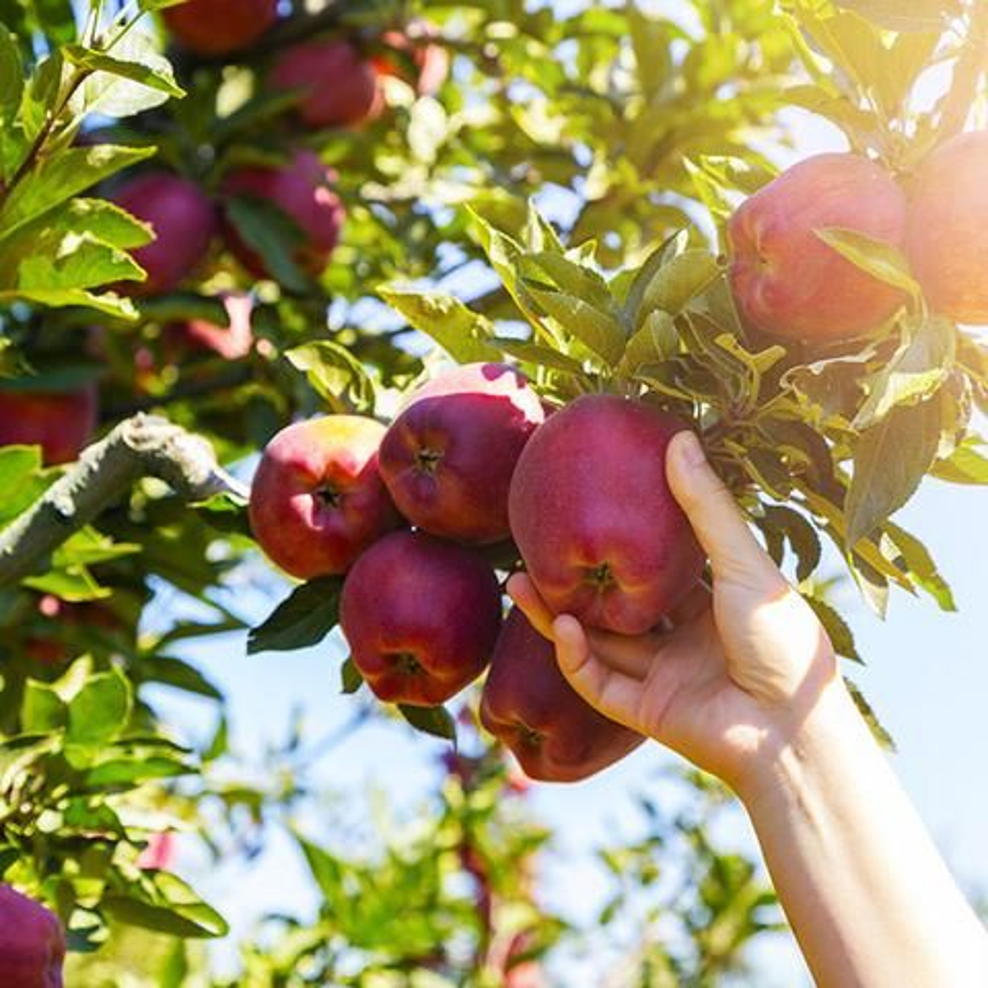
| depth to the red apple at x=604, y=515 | 36.3in |
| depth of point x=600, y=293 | 37.6in |
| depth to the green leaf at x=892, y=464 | 35.9in |
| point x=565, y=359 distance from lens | 38.3in |
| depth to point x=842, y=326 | 36.2in |
